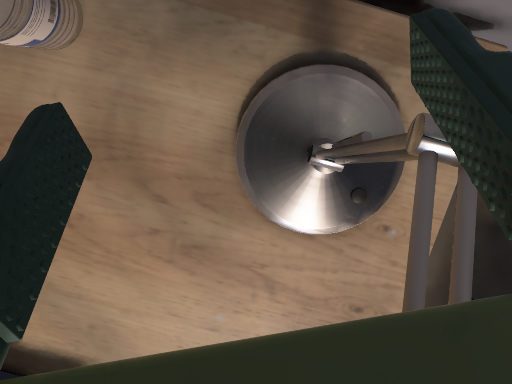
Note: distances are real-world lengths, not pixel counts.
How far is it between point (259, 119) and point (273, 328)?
0.764 feet

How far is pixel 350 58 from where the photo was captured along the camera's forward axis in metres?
0.453

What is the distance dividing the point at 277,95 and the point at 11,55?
10.13 inches

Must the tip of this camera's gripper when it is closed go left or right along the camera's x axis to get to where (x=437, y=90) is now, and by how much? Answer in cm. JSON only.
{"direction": "right", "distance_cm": 5.1}

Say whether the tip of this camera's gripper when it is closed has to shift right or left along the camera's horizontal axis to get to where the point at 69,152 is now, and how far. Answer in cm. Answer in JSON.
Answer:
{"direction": "left", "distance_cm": 5.1}

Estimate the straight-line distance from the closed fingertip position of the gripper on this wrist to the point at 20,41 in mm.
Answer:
288

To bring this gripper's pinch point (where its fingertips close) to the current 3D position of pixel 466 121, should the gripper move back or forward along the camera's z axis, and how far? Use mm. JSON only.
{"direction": "back", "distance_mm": 41}

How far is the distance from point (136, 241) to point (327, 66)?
10.35 inches

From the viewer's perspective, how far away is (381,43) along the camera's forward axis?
1.478 ft

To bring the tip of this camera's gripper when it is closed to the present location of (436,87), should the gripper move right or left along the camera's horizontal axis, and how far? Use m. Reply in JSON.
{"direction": "right", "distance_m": 0.051}

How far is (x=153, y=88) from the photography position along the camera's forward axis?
0.456 meters

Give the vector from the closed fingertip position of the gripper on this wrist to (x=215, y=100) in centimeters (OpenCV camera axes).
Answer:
(-3.4, -6.0, 31.7)

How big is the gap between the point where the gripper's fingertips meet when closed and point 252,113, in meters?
0.307

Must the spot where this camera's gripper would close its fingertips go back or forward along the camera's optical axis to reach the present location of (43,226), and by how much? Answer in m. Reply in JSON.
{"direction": "back", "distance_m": 0.023}

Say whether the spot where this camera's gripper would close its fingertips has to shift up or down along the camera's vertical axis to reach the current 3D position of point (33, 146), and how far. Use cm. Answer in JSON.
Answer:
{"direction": "down", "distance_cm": 1.8}

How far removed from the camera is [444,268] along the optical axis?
132.6cm

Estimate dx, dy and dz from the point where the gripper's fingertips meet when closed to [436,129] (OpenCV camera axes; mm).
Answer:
(79, 5, 45)

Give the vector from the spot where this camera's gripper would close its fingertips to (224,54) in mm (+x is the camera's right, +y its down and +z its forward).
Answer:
(-24, -102, 307)

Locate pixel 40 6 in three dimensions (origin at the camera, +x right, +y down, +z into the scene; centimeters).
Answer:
(-15.9, -13.7, 34.4)

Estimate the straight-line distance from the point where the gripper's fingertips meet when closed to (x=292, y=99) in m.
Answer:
0.307
